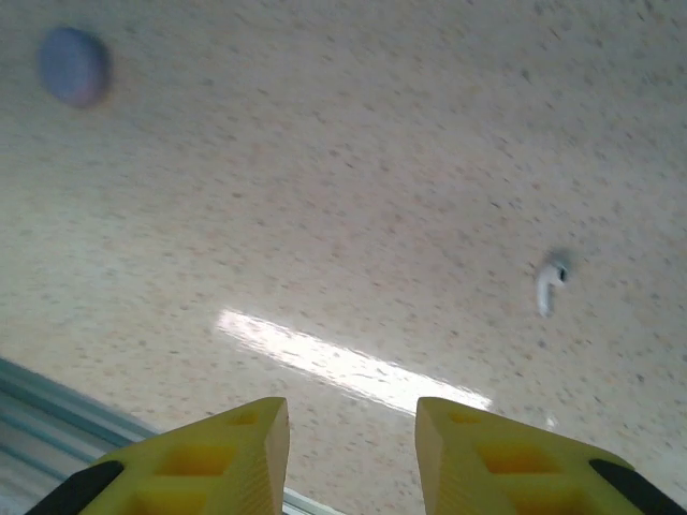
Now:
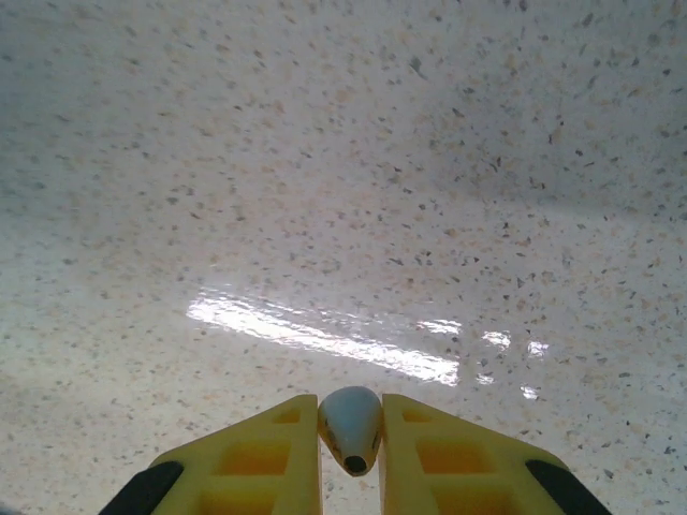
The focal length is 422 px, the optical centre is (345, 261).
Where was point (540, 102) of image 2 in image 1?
[605, 102]
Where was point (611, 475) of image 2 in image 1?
[642, 378]
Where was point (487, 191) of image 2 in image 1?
[565, 158]
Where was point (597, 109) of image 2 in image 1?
[643, 109]
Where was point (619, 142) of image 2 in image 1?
[657, 130]
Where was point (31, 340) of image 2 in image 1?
[187, 258]
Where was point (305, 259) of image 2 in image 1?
[428, 200]
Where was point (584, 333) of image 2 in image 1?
[627, 262]
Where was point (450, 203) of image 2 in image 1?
[538, 165]
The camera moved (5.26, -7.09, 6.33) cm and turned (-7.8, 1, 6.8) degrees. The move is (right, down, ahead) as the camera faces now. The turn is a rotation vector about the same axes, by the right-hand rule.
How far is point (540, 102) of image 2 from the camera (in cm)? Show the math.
Same point in image 1: (605, 102)
Lens distortion: small
Corrected for the turn = (605, 102) rotated by (7.8, -1, -6.8) degrees = (587, 3)
Parallax in y = 3 - 102 = -99 px
Pixels from centre = 3 - 261 = -258 px
Depth = (focal length × move down - pixels from centre × move ahead) / parallax = (422 × (-7.09) - (-258) × 6.33) / (-99) = (-2991.98 - (-1633.14)) / (-99) = -1358.84 / (-99) = 13.7 cm
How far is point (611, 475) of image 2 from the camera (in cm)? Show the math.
Same point in image 1: (642, 378)
Lens distortion: small
Corrected for the turn = (642, 378) rotated by (7.8, -1, -6.8) degrees = (633, 283)
Parallax in y = 283 - 475 = -192 px
Pixels from centre = 283 - 261 = 22 px
Depth = (focal length × move down - pixels from centre × move ahead) / parallax = (422 × (-7.09) - 22 × 6.33) / (-192) = (-2991.98 - 139.26) / (-192) = -3131.24 / (-192) = 16.3 cm
